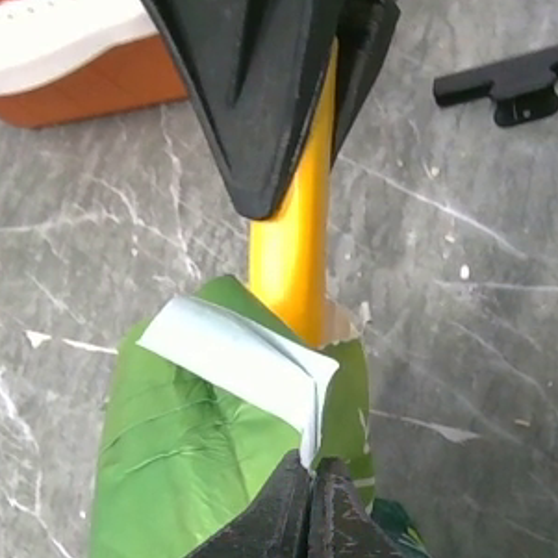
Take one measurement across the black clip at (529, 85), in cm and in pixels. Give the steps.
Real size ≈ 3.5 cm
Endpoints: (521, 56), (538, 117)
Size in the image = √((538 − 521)² + (117 − 56)²) = 63 px
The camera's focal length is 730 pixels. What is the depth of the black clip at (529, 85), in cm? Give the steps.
Distance from the camera = focal length × real size / size in the image = 730 × 3.5 / 63 = 40.6 cm
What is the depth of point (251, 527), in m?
0.102
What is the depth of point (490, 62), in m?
0.420
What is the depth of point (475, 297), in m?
0.379
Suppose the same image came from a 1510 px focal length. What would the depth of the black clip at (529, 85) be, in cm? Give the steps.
Distance from the camera = focal length × real size / size in the image = 1510 × 3.5 / 63 = 83.9 cm
